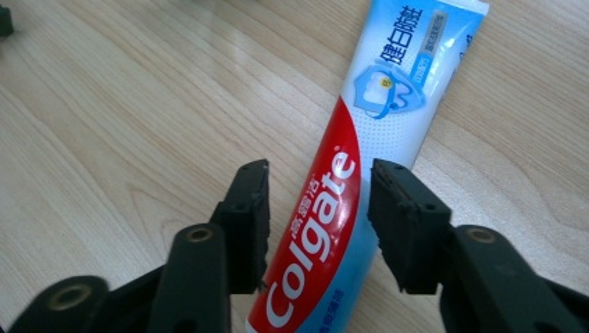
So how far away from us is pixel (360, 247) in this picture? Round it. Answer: 11 cm
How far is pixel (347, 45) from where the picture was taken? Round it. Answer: 17 cm
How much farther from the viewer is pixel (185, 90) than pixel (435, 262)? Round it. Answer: 11 cm
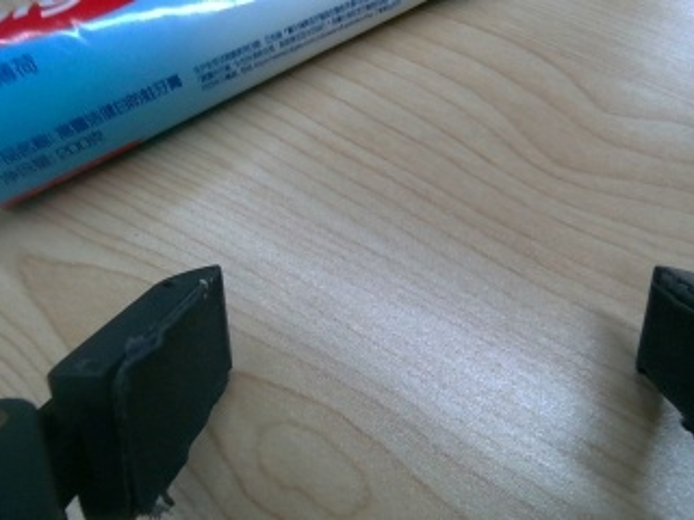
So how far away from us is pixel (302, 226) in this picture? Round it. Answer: 12 cm
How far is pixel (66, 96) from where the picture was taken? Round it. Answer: 11 cm
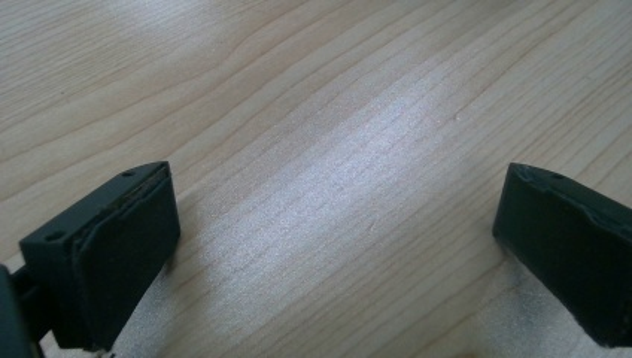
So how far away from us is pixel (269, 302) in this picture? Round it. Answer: 9 cm
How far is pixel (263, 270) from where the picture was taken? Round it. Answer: 9 cm
